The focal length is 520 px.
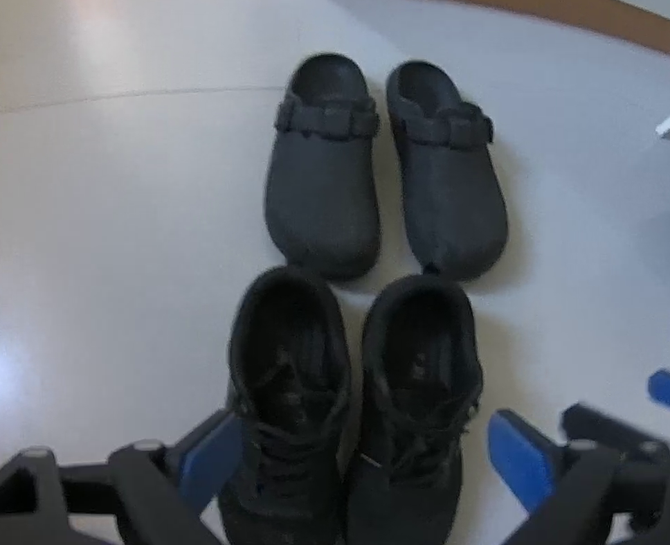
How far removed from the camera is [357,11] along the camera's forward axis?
2.224 ft

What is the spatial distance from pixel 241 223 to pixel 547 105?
46.1 centimetres

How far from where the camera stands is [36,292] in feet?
1.540

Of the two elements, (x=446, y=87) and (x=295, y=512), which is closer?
(x=295, y=512)

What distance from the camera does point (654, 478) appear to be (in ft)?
0.260

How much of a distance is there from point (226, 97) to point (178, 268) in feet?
0.744

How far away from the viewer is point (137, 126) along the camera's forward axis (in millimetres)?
559

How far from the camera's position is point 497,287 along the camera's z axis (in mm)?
539

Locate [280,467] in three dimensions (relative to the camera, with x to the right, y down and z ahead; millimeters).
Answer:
(-42, 145, 364)

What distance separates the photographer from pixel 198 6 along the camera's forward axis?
0.648 metres

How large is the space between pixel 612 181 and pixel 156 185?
58.7 cm

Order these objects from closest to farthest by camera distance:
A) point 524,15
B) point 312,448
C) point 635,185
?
point 312,448 → point 635,185 → point 524,15

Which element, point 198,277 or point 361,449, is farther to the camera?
point 198,277

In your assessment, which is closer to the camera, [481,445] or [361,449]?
[361,449]

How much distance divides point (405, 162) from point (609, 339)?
31.5 cm

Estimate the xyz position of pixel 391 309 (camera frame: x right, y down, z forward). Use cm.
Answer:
(4.6, 3.0, 41.8)

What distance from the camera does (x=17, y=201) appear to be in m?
0.505

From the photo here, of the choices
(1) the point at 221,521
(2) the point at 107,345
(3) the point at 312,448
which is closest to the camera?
(3) the point at 312,448

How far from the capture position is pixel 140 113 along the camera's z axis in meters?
0.566

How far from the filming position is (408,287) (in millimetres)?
415

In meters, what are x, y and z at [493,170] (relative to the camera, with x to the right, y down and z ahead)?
(0.175, -0.116, 0.544)

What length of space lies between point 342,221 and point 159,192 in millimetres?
210

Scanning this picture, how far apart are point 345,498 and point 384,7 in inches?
25.82
